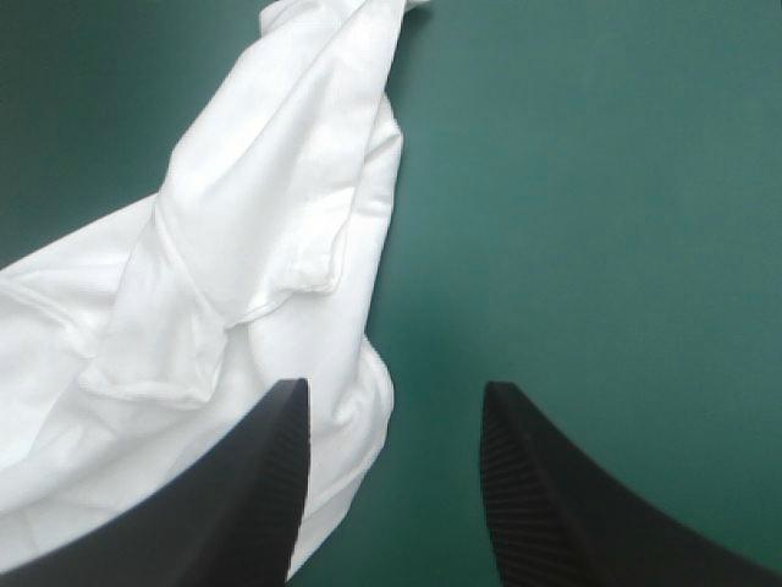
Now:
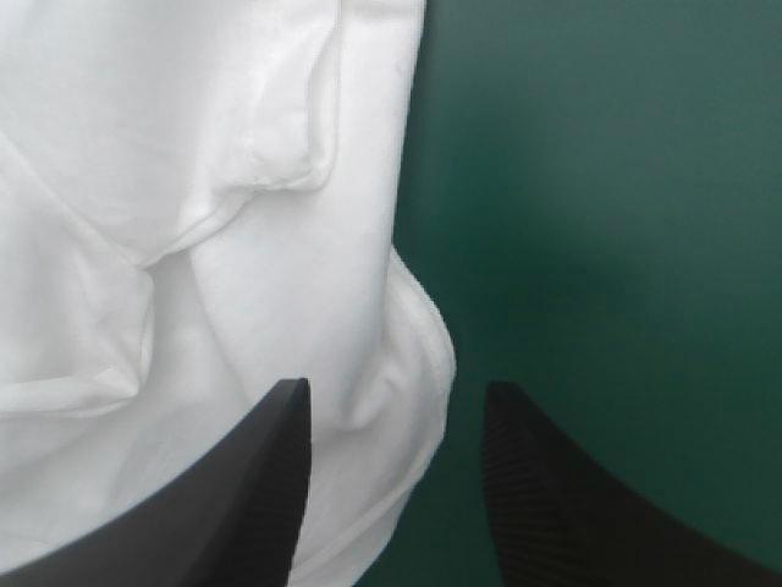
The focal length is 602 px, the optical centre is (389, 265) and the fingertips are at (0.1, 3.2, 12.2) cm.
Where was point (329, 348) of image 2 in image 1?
[324, 378]
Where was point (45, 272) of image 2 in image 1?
[176, 323]
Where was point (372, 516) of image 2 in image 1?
[341, 484]
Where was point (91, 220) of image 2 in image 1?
[208, 298]
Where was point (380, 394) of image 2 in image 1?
[351, 408]
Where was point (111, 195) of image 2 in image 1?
[223, 285]
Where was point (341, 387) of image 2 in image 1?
[329, 400]
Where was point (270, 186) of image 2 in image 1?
[305, 289]
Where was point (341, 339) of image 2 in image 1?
[333, 374]
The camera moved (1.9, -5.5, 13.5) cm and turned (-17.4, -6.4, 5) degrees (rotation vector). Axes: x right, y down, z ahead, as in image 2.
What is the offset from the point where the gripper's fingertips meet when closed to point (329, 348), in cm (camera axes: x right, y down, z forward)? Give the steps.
Match in image 1: (324, 378)
Lens distortion: small
Corrected for the turn = (324, 378) rotated by (17.4, 6.4, -5) degrees = (394, 196)
Shift in y = 196 - 348 = -152 px
Pixels from centre = 196 - 265 = -69 px
Depth = (focal length · move down - pixels from centre · move ahead) / shift = (602 · (-5.5) - (-69) · 13.5) / (-152) = (-3311 - (-931.5)) / (-152) = -2379.5 / (-152) = 15.7 cm
Right of the camera = (x - centre x) · depth / focal length = (329 - 389) · 15.7 / 602 = -1.6 cm
Down from the camera = (y - centre y) · depth / focal length = (348 - 265) · 15.7 / 602 = 2.2 cm
Offset = (right, down, depth) - fingertips = (-1.6, 2.2, 15.7) - (0.1, 3.2, 12.2) = (-1.7, -1.0, 3.5) cm
Would the fingertips close on that exact spot? no
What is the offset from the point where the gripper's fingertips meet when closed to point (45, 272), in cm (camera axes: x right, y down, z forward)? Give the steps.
Match in image 1: (176, 323)
Lens distortion: small
Corrected for the turn = (176, 323) rotated by (17.4, 6.4, -5) degrees = (245, 155)
Shift in x = 245 - 45 = 200 px
Pixels from centre = 245 - 389 = -144 px
Depth = (focal length · move right - pixels from centre · move ahead) / shift = (602 · 1.9 - (-144) · 13.5) / 200 = (1143.8 - (-1944)) / 200 = 3087.8 / 200 = 15.4 cm
Right of the camera = (x - centre x) · depth / focal length = (45 - 389) · 15.4 / 602 = -8.8 cm
Down from the camera = (y - centre y) · depth / focal length = (272 - 265) · 15.4 / 602 = 0.2 cm
Offset = (right, down, depth) - fingertips = (-8.8, 0.2, 15.4) - (0.1, 3.2, 12.2) = (-8.9, -3.0, 3.2) cm
Would the fingertips close on that exact spot? no
